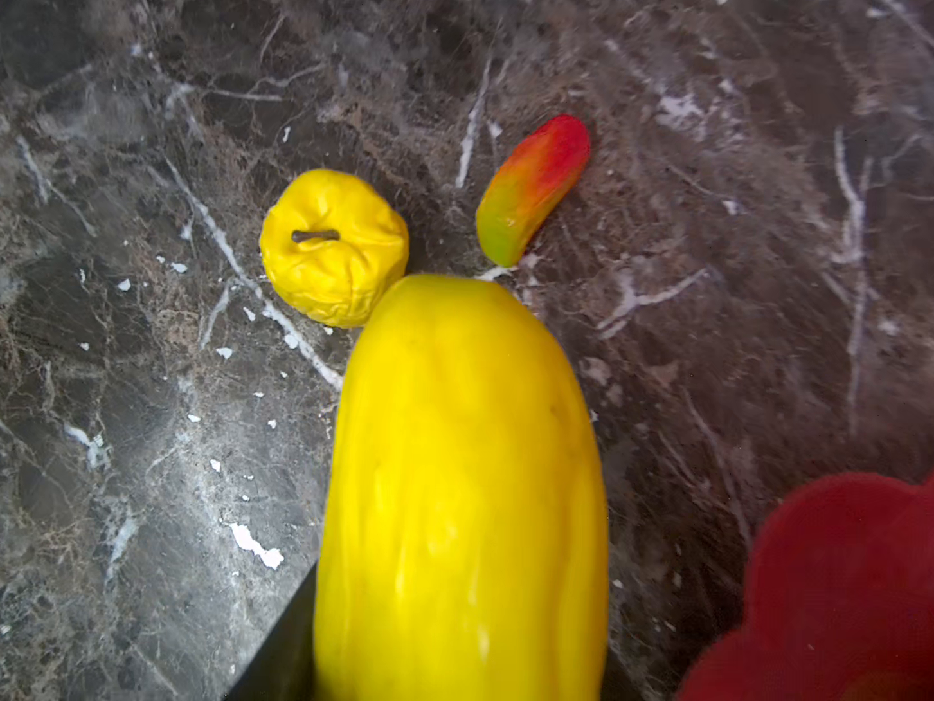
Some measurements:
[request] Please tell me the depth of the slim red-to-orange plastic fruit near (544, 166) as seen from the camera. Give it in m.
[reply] That's 0.218m.
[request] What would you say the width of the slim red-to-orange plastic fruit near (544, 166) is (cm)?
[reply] About 3.3cm, judging by the image.
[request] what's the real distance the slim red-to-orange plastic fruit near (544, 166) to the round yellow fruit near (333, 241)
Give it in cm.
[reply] Best guess: 11.2cm.
